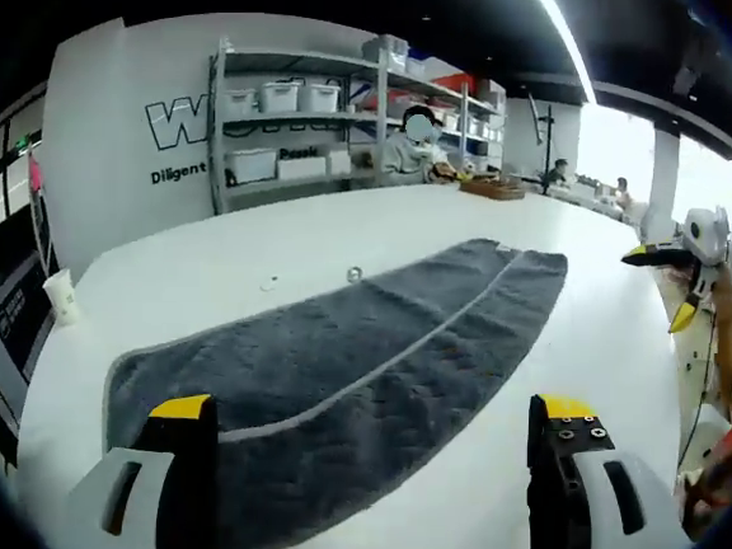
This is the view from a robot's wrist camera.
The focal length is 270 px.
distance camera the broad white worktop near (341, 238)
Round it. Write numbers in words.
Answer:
Two feet
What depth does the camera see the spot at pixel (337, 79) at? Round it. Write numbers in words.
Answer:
Eight feet
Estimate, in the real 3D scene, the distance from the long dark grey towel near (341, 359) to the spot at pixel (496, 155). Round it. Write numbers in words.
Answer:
Sixteen feet
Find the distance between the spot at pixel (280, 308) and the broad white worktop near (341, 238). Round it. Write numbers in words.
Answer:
One foot
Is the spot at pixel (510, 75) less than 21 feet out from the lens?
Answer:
Yes
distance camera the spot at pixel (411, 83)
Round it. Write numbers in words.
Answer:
Eight feet
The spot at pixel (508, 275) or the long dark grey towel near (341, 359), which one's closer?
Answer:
The long dark grey towel near (341, 359)
